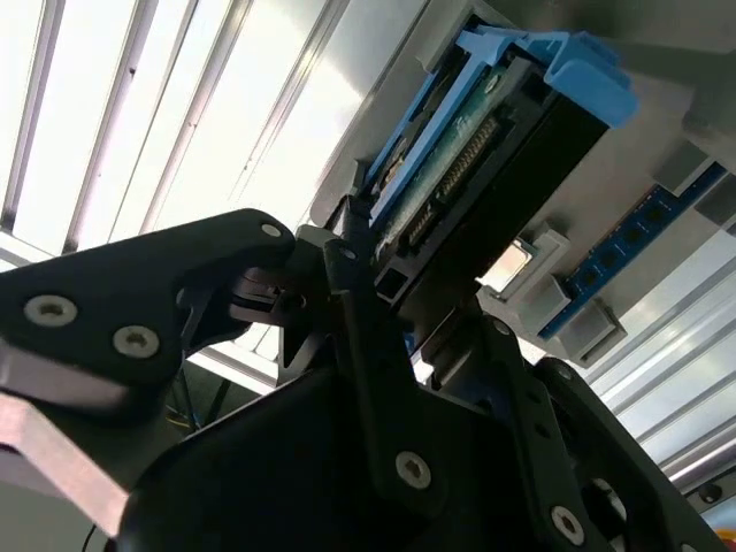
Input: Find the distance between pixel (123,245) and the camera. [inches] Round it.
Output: roughly 3 in
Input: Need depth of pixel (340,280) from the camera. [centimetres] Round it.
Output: roughly 10 cm
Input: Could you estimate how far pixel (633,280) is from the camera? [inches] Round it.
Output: roughly 11 in
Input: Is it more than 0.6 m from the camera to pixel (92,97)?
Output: no
